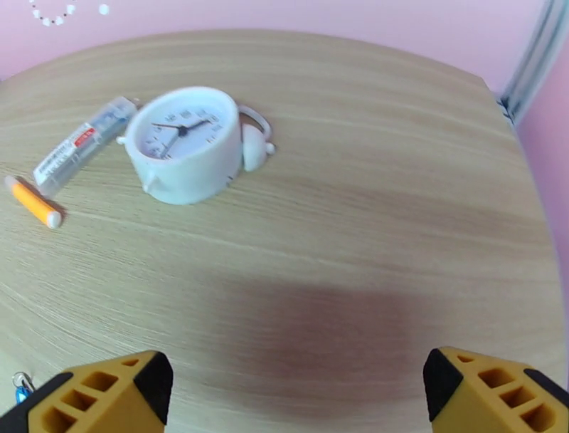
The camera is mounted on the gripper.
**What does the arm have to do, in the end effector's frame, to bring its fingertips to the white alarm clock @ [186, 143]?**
left by 7.8 centimeters, up by 4.6 centimeters and forward by 14.1 centimeters

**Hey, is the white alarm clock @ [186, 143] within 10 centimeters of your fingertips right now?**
no

